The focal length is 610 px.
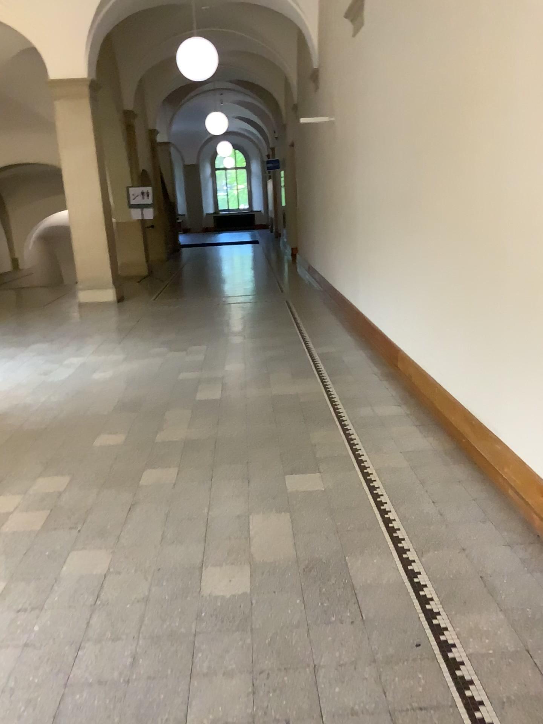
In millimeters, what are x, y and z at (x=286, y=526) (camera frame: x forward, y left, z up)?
(2797, -71, -795)

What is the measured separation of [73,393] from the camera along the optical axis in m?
4.87

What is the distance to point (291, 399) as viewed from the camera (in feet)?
14.9

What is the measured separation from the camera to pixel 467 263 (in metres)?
3.45

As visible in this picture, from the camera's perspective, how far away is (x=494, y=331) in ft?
10.3

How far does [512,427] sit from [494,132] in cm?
145

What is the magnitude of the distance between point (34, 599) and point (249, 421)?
6.63 feet

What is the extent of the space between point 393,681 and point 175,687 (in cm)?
68

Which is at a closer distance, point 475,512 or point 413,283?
point 475,512

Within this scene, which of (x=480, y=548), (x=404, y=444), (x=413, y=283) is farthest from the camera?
(x=413, y=283)

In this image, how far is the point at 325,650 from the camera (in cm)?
202

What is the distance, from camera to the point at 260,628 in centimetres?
214

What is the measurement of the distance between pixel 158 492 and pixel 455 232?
7.45ft

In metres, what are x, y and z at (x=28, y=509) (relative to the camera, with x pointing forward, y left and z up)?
(3.08, 1.23, -0.79)

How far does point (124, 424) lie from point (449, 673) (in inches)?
111

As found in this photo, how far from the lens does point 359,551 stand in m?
2.57

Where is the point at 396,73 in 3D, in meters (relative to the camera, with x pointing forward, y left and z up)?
(4.75, -0.99, 2.20)

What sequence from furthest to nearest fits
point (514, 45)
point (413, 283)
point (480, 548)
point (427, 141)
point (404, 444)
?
point (413, 283) > point (427, 141) > point (404, 444) > point (514, 45) > point (480, 548)

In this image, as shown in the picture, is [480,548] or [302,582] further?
[480,548]

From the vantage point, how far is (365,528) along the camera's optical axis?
108 inches

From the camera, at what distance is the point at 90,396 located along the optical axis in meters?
4.78

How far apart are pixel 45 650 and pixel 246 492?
129 cm

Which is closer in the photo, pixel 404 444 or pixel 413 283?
pixel 404 444
